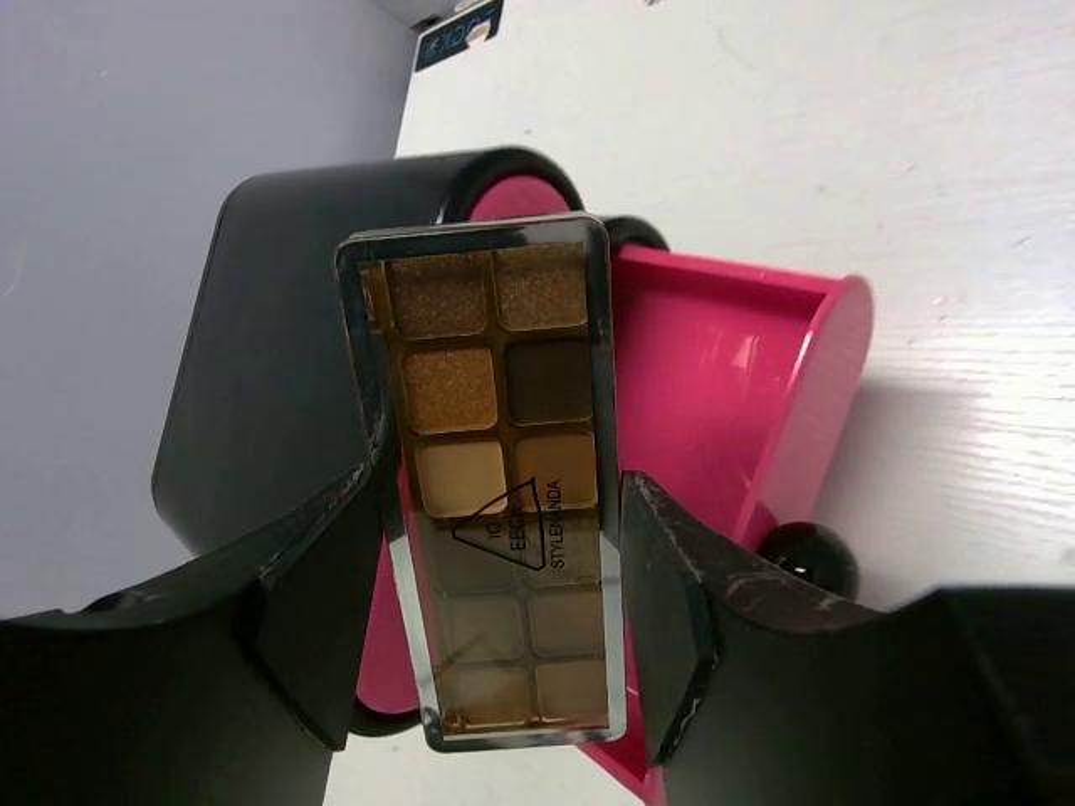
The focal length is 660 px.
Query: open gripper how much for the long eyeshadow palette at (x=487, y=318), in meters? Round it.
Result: Approximately 0.05 meters.
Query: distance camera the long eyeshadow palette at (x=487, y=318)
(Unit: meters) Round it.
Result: 0.13 meters or so.
